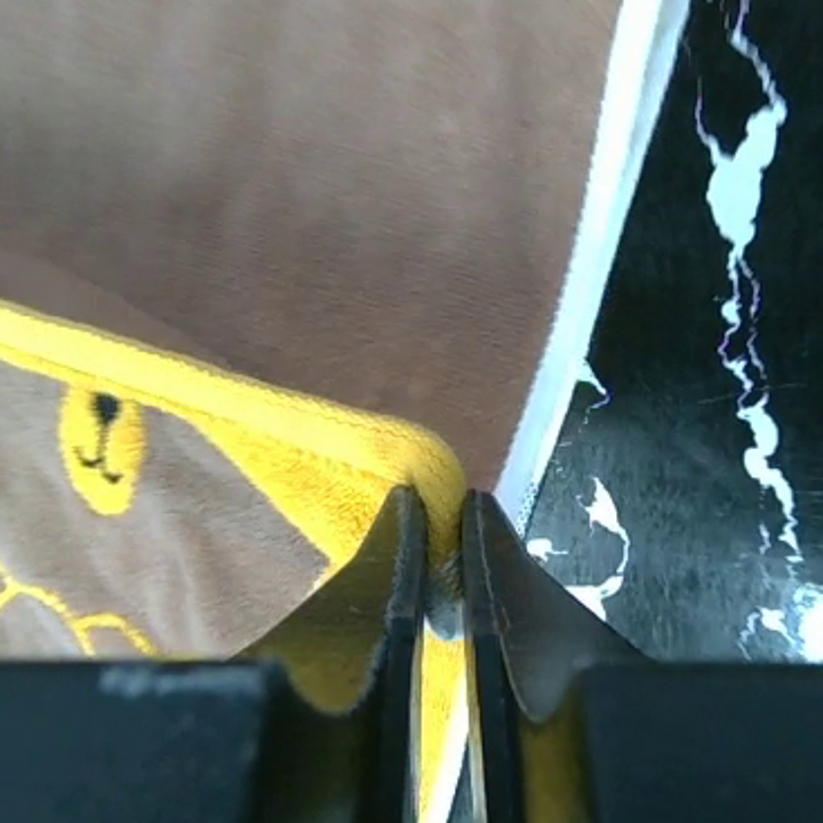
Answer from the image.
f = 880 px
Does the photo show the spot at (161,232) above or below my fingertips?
The spot at (161,232) appears above the fingertips in the photo.
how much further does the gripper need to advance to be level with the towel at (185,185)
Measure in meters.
In the gripper's forward direction, the gap from the tips to the towel at (185,185) measures 0.106 meters.
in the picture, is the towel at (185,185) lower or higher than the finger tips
In the picture, the towel at (185,185) appears higher than the finger tips.
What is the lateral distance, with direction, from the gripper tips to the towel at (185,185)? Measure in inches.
Relative to the jaws, the side-to-side position of the towel at (185,185) is 2.7 inches left.
